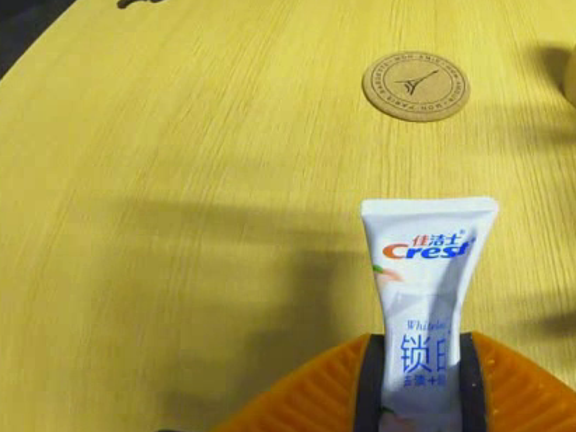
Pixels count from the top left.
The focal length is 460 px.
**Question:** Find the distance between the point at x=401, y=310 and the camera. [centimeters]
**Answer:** ~13.7 cm.

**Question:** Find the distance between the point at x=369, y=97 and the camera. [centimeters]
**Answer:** ~34.3 cm.

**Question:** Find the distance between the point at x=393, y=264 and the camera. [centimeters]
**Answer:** ~13.8 cm.

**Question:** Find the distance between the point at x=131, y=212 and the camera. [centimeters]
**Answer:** ~30.3 cm.

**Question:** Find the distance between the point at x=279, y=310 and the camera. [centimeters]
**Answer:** ~25.5 cm.

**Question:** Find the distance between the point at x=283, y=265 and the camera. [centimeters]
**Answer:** ~27.0 cm.

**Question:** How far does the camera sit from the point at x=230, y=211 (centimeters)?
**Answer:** ~29.6 cm.

